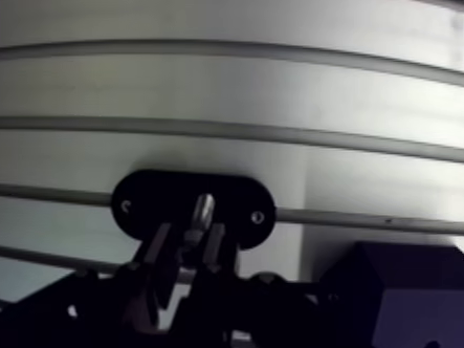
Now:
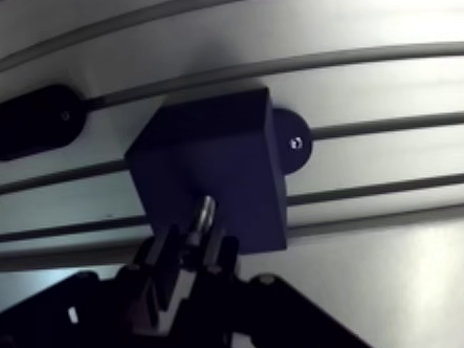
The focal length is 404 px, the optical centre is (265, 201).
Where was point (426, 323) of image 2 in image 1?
out of view
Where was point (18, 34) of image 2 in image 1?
[227, 102]
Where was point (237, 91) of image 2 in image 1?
[432, 244]
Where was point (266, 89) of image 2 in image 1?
[458, 248]
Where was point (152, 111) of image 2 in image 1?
[349, 242]
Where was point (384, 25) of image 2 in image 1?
out of view
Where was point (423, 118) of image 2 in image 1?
out of view
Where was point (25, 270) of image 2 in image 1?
out of view
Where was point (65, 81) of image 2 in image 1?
[265, 179]
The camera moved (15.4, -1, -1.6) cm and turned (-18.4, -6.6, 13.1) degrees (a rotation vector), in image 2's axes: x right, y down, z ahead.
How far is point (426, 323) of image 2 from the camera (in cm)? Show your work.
Same point in image 1: out of view, so can't triangulate
Estimated depth ≈ 35.6 cm
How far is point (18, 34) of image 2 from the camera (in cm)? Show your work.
Same point in image 1: (227, 102)
Lens distortion: too large to triangulate
Estimated depth ≈ 22.3 cm
